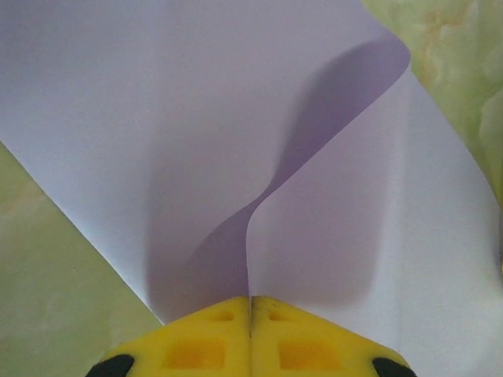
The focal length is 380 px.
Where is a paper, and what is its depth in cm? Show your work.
Pixel: (211, 105)
Edge pixels: (118, 271), (390, 34)
Apparent size = sqrt((390 - 118)**2 + (271 - 34)**2) = 361 px
True size ~ 10.1 cm
Depth = focal length * true size / apparent size = 380 * 10.1 / 361 = 10.6 cm
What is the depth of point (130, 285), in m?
0.089
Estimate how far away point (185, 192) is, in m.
0.094
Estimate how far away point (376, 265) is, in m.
0.106
